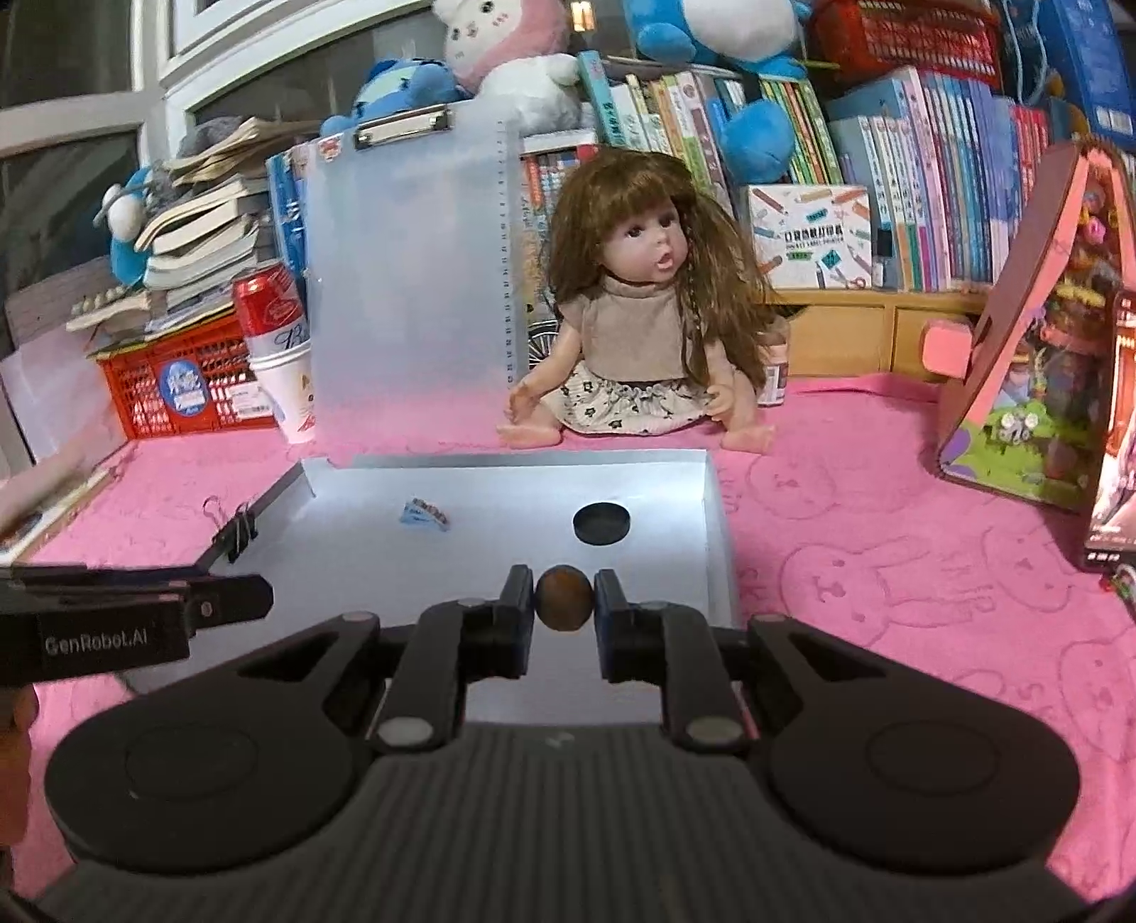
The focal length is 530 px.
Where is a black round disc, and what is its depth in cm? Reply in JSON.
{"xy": [602, 524], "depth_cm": 30.6}
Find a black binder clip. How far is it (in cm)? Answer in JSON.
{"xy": [237, 531], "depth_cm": 29.6}
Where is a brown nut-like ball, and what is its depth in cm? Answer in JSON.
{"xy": [564, 596], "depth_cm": 12.7}
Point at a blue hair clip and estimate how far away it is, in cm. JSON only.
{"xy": [425, 514], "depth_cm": 32.4}
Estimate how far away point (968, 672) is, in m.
0.174
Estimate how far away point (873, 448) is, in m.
0.352
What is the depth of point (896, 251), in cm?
39.9
